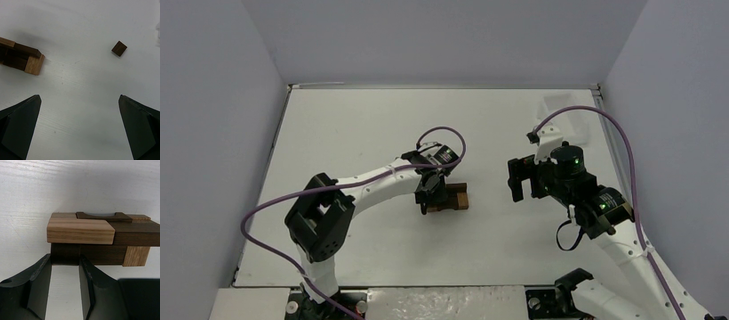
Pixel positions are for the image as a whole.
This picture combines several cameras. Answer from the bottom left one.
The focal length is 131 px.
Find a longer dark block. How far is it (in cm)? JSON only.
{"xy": [145, 235], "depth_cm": 11.6}
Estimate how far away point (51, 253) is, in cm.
13.4
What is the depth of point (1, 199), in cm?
15.2
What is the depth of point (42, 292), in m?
0.100
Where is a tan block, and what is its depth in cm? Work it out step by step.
Location: (80, 231)
Endpoints: (46, 227), (114, 229)
Apparent span = sqrt((114 - 46)^2 + (229 - 227)^2) = 68 px
Physical span: about 5.8 cm
Distance = focal length * physical span / apparent span = 131 * 5.8 / 68 = 11.2 cm
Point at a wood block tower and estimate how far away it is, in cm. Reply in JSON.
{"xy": [111, 236], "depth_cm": 11.4}
